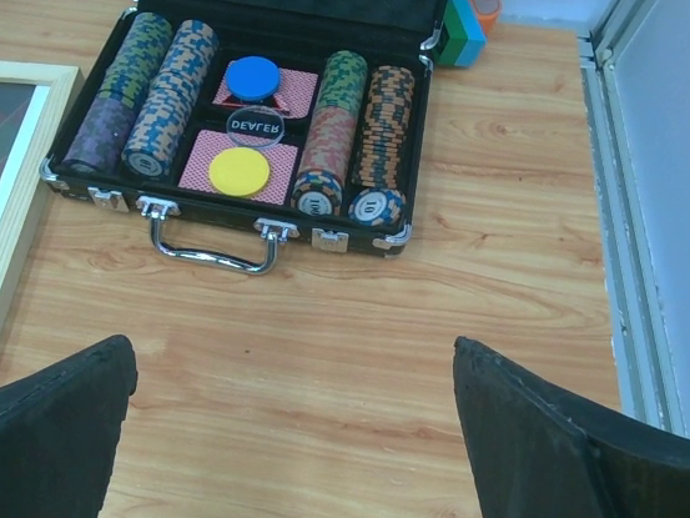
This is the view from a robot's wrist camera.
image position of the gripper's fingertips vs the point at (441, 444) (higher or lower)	Higher.
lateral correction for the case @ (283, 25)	Left.
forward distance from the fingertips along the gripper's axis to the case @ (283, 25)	42.9 centimetres.
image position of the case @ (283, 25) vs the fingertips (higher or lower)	Higher.
